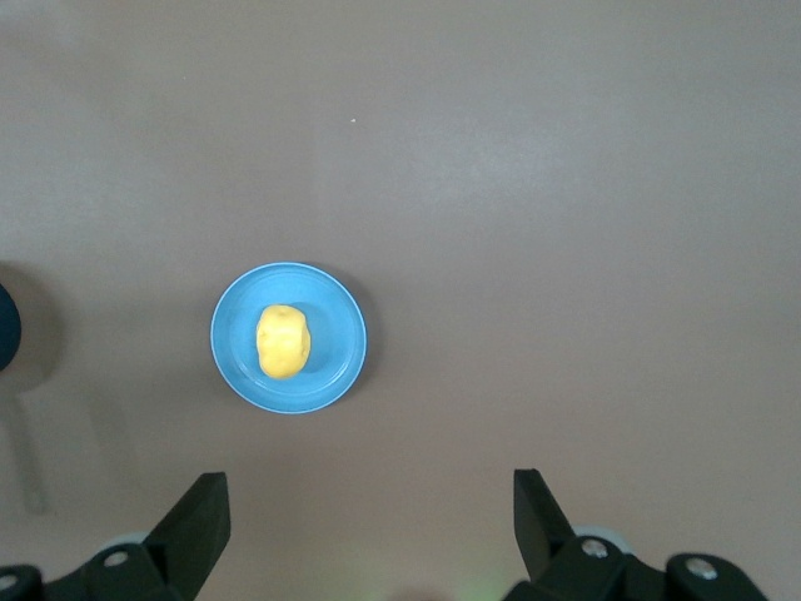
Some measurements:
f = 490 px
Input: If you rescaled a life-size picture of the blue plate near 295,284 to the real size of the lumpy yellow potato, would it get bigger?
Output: No.
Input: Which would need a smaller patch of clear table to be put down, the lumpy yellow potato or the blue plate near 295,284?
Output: The lumpy yellow potato.
